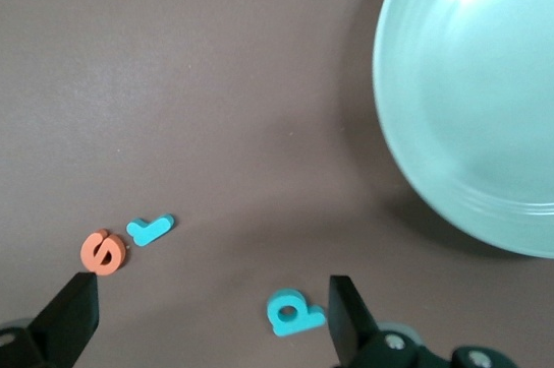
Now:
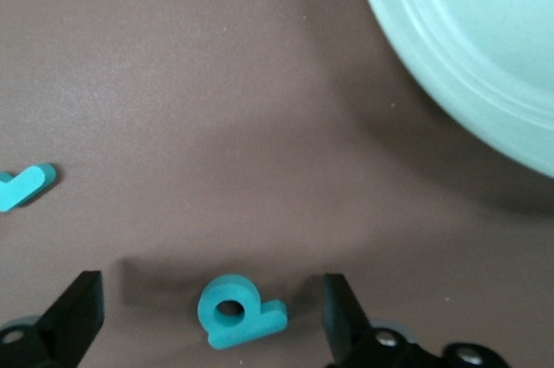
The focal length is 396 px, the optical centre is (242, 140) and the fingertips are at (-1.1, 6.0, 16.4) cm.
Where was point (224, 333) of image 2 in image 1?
[284, 326]
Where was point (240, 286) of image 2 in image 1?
[294, 296]
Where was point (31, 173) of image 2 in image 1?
[161, 222]
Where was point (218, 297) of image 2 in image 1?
[280, 303]
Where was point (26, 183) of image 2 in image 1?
[158, 228]
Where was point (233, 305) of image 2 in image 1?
[290, 309]
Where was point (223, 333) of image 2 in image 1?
[283, 326]
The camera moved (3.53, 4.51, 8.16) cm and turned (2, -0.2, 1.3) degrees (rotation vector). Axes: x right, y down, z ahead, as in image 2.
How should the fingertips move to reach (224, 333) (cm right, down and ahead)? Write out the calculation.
In image 1: (284, 326)
Lens distortion: small
Corrected for the turn = (284, 326) rotated by (-2, 0.2, -1.3) degrees = (291, 342)
Disparity in x = 291 − 224 = 67 px
Pixels from centre = 291 − 242 = 49 px
Depth = (focal length × move right − pixels from centre × move ahead) ÷ disparity = (396 × 3.53 − 49 × 8.16) ÷ 67 = (1397.88 − 399.84) ÷ 67 = 998.04 ÷ 67 = 14.9 cm
Right of the camera = (x − centre x) × depth ÷ focal length = (224 − 242) × 14.9 ÷ 396 = -0.7 cm
Down from the camera = (y − centre y) × depth ÷ focal length = (333 − 140) × 14.9 ÷ 396 = 7.3 cm
Offset = (right, down, depth) − fingertips = (-0.7, 7.3, 14.9) − (-1.1, 6.0, 16.4) = (0.4, 1.3, -1.5) cm
Would the fingertips close on that exact spot? maybe
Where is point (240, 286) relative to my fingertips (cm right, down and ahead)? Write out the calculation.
In image 1: (294, 296)
Lens distortion: small
Corrected for the turn = (294, 296) rotated by (-2, 0.2, -1.3) degrees = (300, 311)
Disparity in x = 300 − 240 = 60 px
Pixels from centre = 300 − 242 = 58 px
Depth = (focal length × move right − pixels from centre × move ahead) ÷ disparity = (396 × 3.53 − 58 × 8.16) ÷ 60 = (1397.88 − 473.28) ÷ 60 = 924.6 ÷ 60 = 15.4 cm
Right of the camera = (x − centre x) × depth ÷ focal length = (240 − 242) × 15.4 ÷ 396 = -0.1 cm
Down from the camera = (y − centre y) × depth ÷ focal length = (286 − 140) × 15.4 ÷ 396 = 5.7 cm
Offset = (right, down, depth) − fingertips = (-0.1, 5.7, 15.4) − (-1.1, 6.0, 16.4) = (1.0, -0.3, -1.0) cm
Would the fingertips close on that exact spot? yes
